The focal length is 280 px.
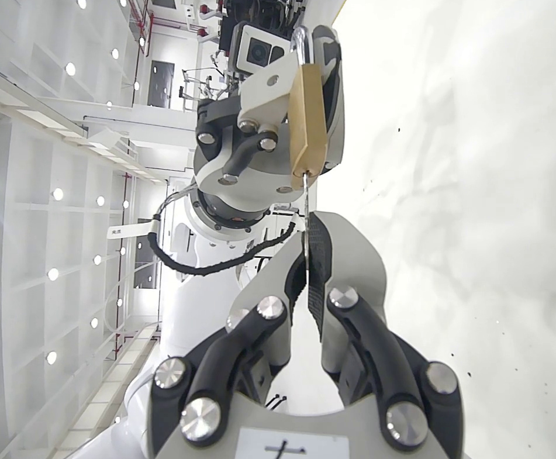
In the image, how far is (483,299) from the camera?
200 millimetres

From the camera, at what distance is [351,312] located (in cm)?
7.9

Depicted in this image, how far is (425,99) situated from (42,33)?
555.7 centimetres

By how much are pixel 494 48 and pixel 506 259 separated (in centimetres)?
16.0

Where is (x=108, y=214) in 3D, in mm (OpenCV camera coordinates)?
(-3574, -334, 6148)

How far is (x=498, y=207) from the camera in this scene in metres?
0.190

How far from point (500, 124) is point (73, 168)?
6.107 metres

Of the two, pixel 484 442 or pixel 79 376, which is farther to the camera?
pixel 79 376

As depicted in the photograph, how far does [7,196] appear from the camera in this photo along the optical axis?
3.685m

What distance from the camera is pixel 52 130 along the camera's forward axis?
14.027ft

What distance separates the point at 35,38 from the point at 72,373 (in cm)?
543.5

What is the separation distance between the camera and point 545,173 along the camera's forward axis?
0.158 meters

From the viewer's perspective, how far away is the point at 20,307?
396.4 centimetres

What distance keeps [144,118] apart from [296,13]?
9.873ft

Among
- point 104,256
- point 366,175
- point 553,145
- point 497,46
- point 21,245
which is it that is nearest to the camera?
point 553,145

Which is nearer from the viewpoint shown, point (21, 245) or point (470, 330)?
point (470, 330)

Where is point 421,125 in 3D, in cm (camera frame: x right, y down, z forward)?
(15.0, -10.7, 27.5)

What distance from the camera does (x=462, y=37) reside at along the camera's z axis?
8.83 inches

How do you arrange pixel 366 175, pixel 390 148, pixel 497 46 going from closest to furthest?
pixel 497 46, pixel 390 148, pixel 366 175

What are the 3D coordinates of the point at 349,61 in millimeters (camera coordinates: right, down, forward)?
(121, -273, 442)

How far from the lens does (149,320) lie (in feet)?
22.392

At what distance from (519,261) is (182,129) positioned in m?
5.480

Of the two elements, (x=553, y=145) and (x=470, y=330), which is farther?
(x=470, y=330)
